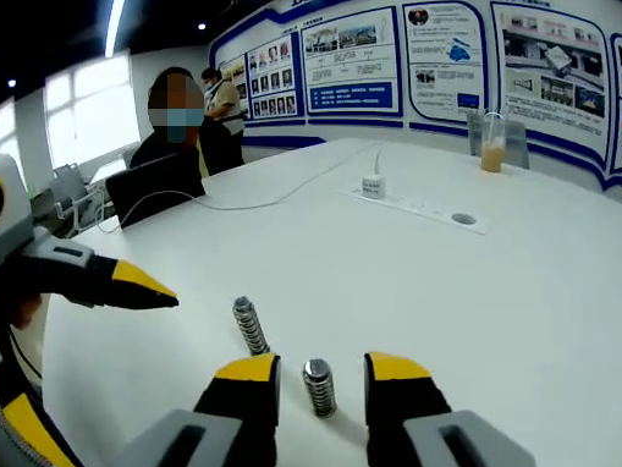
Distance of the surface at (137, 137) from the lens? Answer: Somewhere near 348.6 cm.
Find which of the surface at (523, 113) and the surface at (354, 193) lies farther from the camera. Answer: The surface at (523, 113), I'd say.
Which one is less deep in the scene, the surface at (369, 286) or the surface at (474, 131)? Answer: The surface at (369, 286), I think.
